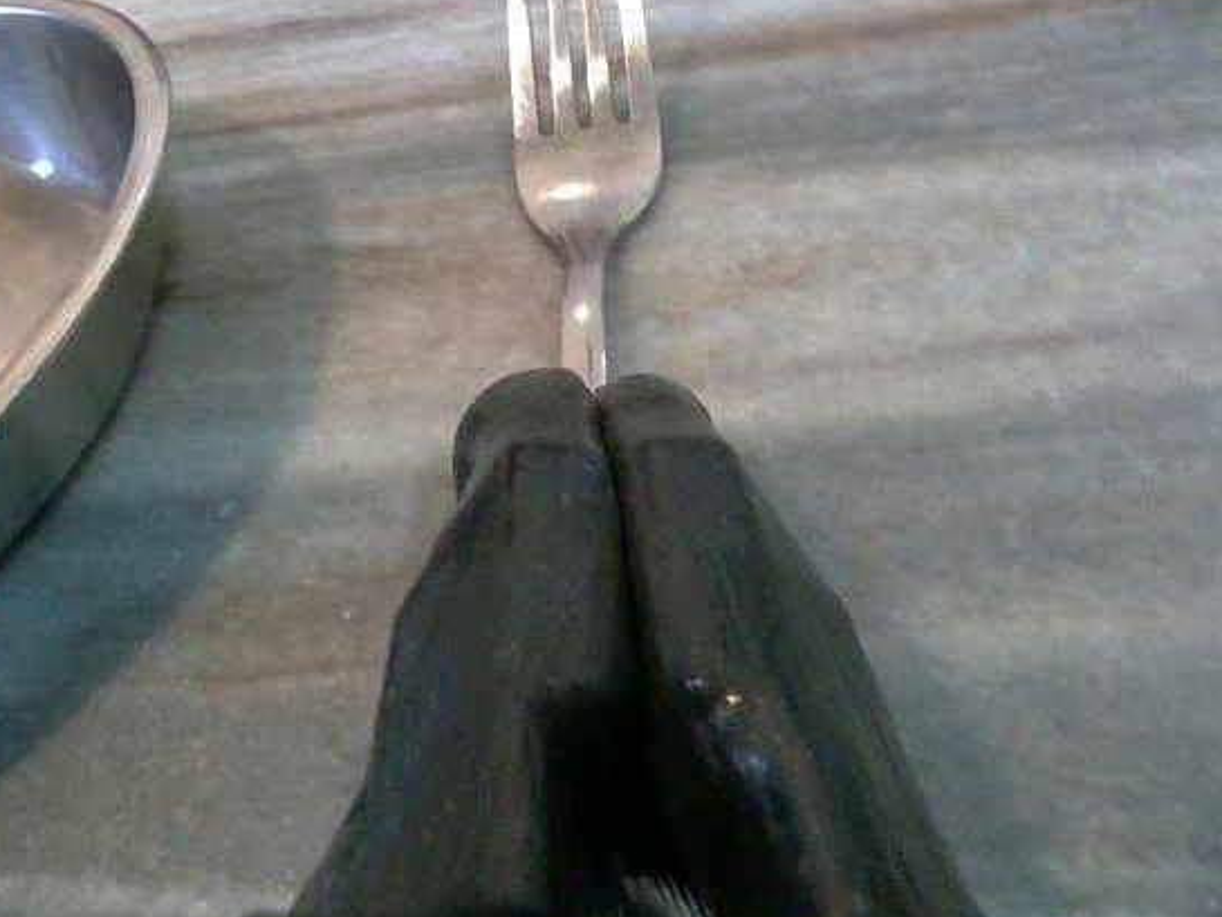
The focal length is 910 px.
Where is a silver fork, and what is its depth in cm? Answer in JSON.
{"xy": [588, 167], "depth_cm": 13.8}
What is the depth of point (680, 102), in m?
0.147
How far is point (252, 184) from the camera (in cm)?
16.0
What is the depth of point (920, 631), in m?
0.085
